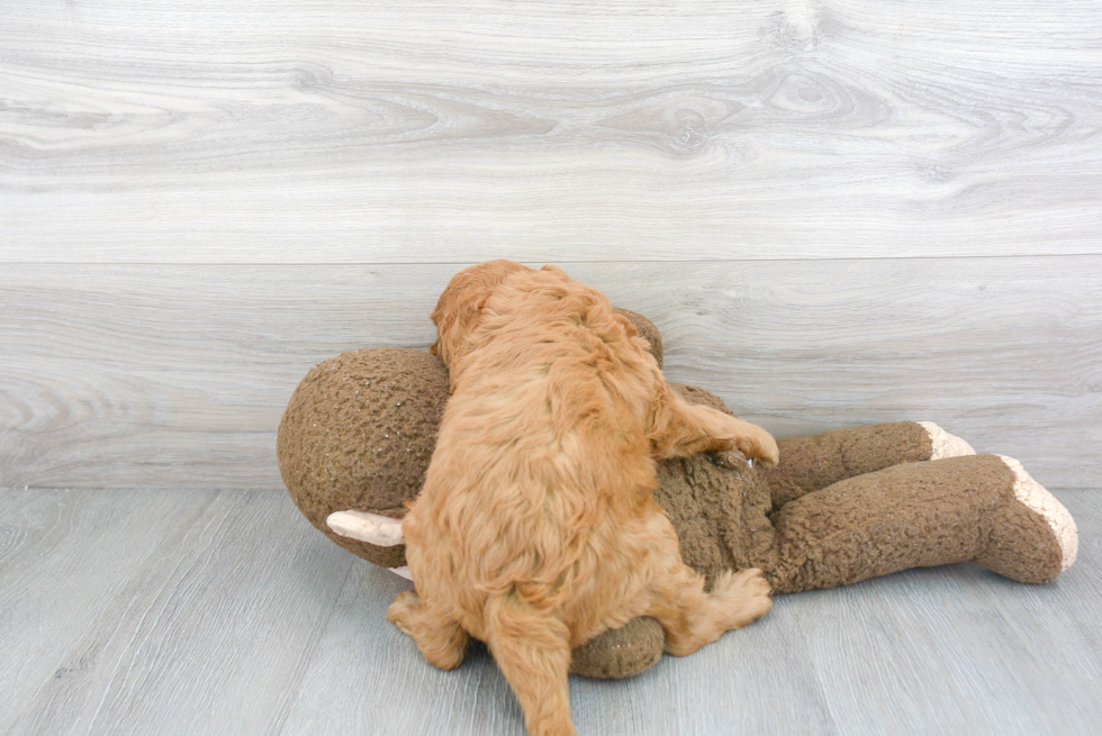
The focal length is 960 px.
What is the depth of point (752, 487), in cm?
70.8
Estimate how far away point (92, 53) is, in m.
0.78
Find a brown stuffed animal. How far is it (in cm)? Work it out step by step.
Pixel: (705, 496)
Edges: (278, 445), (1076, 535)
Span in the image = sqrt((1076 - 278)^2 + (535 - 445)^2) = 803 px
Physical span ≈ 58.0 cm
Distance = focal length * physical span / span in the image = 960 * 58.0 / 803 = 69.3 cm
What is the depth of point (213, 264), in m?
0.82
